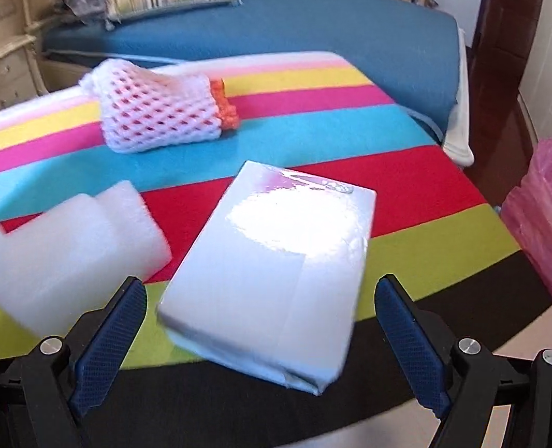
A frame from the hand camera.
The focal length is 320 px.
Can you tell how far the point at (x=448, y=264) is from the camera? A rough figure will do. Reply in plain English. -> Roughly 16cm.
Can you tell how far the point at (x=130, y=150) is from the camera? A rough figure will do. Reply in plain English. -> Roughly 21cm.
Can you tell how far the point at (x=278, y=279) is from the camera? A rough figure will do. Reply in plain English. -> Roughly 12cm.
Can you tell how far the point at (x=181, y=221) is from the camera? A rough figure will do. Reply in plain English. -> Roughly 18cm.
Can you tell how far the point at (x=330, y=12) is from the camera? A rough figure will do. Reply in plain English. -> Roughly 105cm.
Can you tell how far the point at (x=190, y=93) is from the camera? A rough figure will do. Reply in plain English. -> Roughly 20cm.
